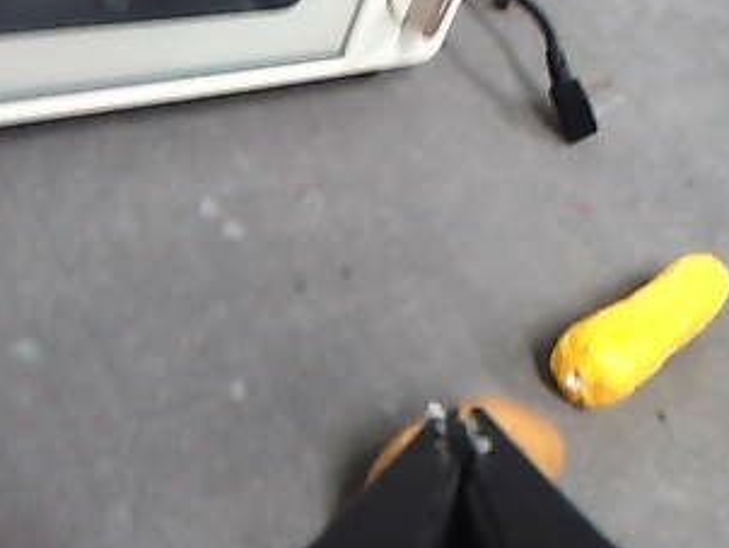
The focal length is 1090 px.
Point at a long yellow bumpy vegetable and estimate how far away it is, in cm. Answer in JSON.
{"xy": [621, 344], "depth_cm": 49.7}
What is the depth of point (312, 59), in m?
0.55
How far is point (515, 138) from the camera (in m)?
0.63
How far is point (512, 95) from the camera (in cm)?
65.6
